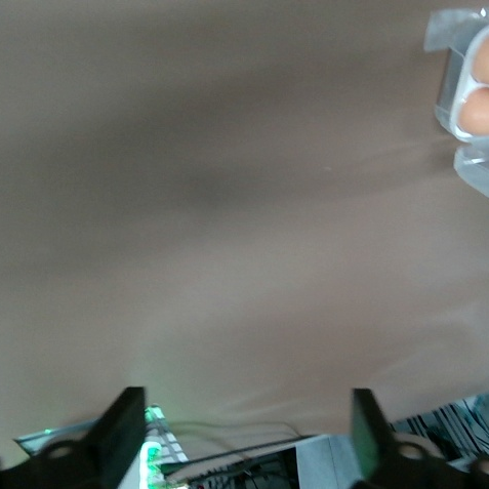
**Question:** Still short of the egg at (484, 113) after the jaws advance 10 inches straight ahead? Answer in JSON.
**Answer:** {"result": false}

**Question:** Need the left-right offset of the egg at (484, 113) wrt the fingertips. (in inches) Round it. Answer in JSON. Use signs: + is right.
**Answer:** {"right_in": 8}

